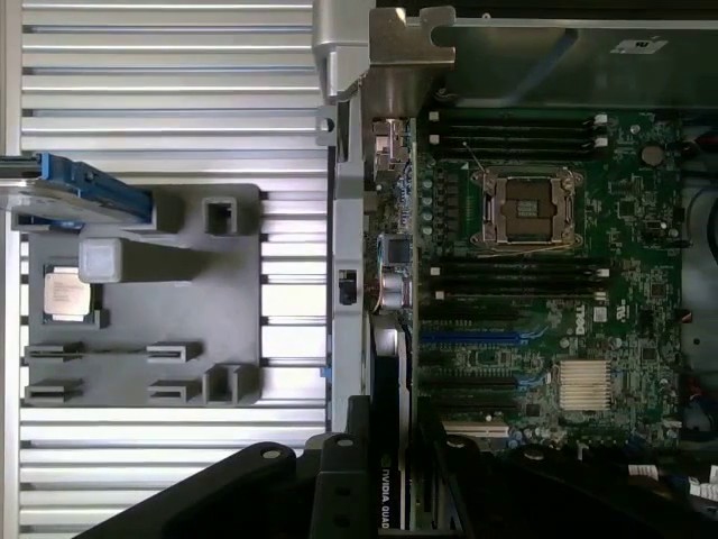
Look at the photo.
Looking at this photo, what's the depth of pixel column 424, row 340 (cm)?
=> 39.7 cm
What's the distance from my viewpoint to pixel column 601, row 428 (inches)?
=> 15.7 in
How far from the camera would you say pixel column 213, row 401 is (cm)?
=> 37.7 cm
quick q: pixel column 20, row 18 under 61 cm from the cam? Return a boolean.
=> true
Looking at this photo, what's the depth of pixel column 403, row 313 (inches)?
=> 6.5 in
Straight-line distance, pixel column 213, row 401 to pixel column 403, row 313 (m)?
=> 0.272 m
